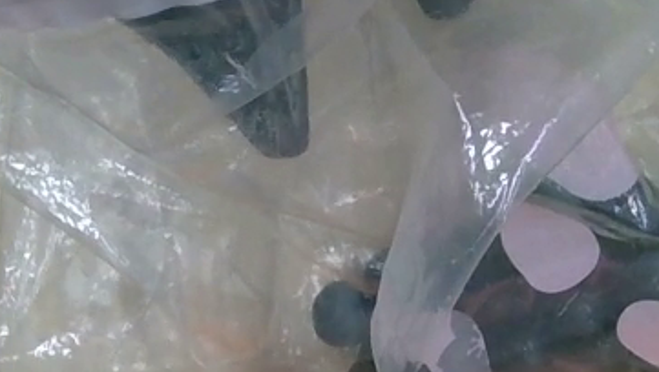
Operator: Is pixel (579, 292) more distant from the camera than 9 centimetres? (Y/N)
Robot: Y.
Operator: Range to pixel (272, 10)? A rough figure will do. Don't use digits.
Robot: Thirteen centimetres.
Operator: How far is pixel (510, 340) from where the picture was taken? A rough figure will do. Don't use digits.
Robot: Eighteen centimetres.
Operator: Work out how far pixel (203, 325) is from the camera's viewpoint. A rough figure will do. Don't use digits.
Robot: Twenty-three centimetres.
Operator: Distance, pixel (579, 292) to pixel (181, 320)? A rough figure will do. Don't use digits.
Robot: Eleven centimetres.
Operator: What's the depth of pixel (94, 165) in this frame? A rough figure will do. Don't use digits.
Robot: Twenty-three centimetres.
Operator: Estimate the real-world distance between pixel (272, 10) and pixel (203, 325). A rough figure will do. Don't use digits.
Robot: Twelve centimetres.
Operator: Is pixel (274, 248) less than 31 centimetres out from the lens? (Y/N)
Robot: Y.
